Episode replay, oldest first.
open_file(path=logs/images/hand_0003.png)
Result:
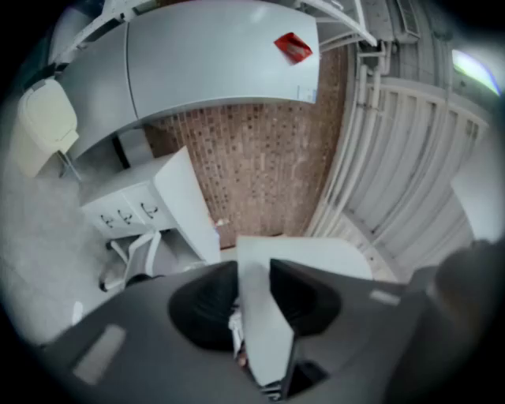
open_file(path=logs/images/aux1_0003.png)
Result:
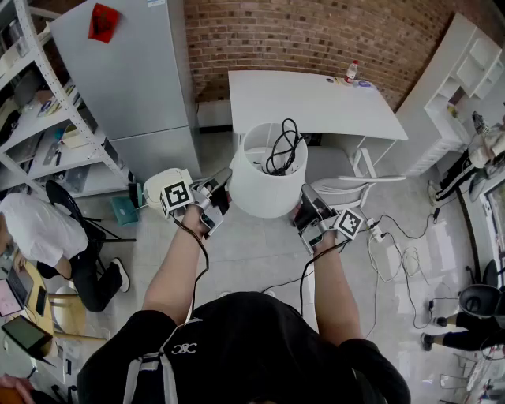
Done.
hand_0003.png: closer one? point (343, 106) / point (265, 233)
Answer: Point (343, 106)
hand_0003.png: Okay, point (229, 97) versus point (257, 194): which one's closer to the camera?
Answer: Point (229, 97)
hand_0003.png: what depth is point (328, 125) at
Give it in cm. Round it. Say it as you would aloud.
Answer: One hundred fourteen centimetres
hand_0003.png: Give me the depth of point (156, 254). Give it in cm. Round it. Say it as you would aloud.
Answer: Sixty-six centimetres
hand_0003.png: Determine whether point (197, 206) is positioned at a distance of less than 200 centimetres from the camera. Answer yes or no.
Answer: Yes
